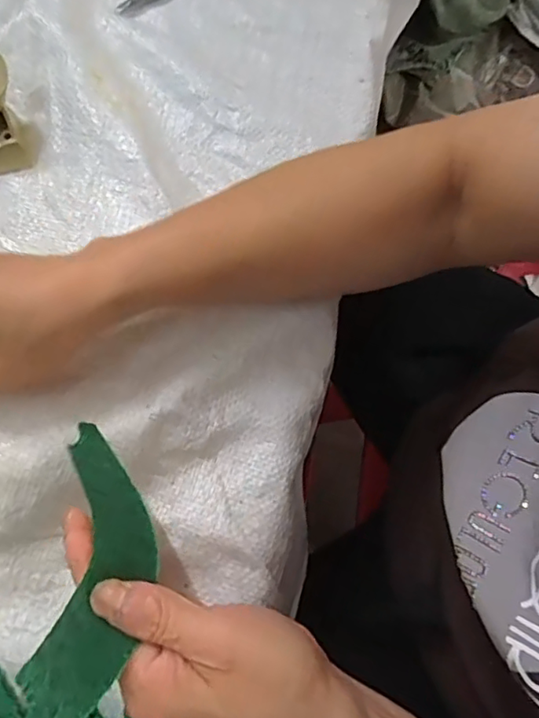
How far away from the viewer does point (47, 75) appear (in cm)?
34.5

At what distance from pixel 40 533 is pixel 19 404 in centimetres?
6.8

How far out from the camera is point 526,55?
3.327 ft

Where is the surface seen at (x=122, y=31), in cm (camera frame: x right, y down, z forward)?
(-9.9, -22.2, 36.6)

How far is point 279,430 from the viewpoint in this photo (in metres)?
0.317

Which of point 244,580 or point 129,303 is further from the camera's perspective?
point 244,580

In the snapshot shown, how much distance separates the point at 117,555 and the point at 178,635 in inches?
1.68

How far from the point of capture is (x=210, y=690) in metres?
0.215

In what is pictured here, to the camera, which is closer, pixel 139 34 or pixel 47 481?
pixel 47 481

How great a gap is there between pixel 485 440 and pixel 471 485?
0.027m

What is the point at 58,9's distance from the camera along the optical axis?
355mm

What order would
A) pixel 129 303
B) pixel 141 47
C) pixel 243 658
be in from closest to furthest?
pixel 243 658
pixel 129 303
pixel 141 47

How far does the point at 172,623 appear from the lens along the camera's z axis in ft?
0.720

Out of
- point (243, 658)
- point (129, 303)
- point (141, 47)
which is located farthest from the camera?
point (141, 47)

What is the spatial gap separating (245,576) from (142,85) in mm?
308

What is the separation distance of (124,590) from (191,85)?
0.303m

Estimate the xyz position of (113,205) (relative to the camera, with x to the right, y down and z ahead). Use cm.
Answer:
(-9.5, -9.4, 33.4)

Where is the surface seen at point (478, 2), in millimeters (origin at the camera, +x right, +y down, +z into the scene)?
(300, -517, 828)

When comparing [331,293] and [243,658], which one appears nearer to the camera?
[243,658]

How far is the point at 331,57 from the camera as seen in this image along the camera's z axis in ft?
1.247

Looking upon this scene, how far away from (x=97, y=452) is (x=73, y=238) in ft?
0.450

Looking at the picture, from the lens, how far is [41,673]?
0.645 feet

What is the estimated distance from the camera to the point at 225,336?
316mm
